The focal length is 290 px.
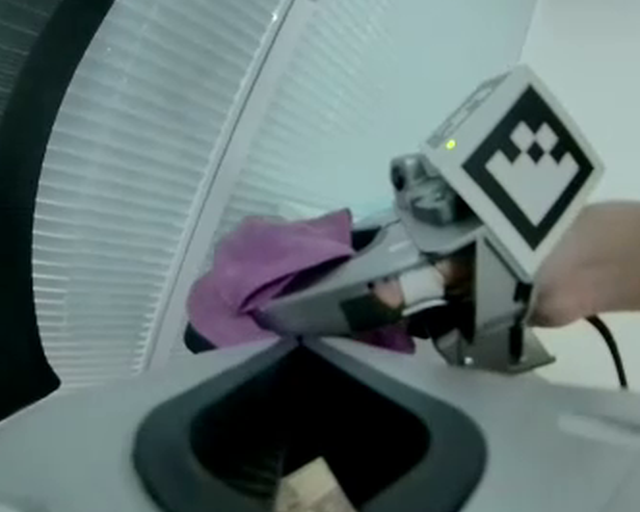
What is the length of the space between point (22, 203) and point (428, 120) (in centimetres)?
84.5

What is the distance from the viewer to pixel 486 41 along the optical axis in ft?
2.44

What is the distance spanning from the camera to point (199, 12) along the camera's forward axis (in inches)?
10.23

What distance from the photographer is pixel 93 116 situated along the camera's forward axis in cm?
25.3

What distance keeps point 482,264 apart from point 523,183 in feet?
0.12

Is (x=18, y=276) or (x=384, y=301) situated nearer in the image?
(x=384, y=301)

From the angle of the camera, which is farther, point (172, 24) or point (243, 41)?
point (243, 41)

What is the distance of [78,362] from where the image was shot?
1.353ft

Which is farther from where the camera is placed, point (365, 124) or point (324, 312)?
point (365, 124)

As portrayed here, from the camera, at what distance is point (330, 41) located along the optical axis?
0.40 m

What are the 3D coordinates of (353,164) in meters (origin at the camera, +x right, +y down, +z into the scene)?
(0.075, -0.195, 0.601)

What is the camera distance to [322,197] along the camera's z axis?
1.932 feet

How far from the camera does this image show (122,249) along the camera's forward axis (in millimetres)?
371

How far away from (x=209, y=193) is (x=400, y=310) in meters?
0.35

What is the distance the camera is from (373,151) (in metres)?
0.62

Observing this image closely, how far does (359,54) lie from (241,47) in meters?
0.24

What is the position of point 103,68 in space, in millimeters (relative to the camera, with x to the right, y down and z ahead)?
(-247, -207, 229)
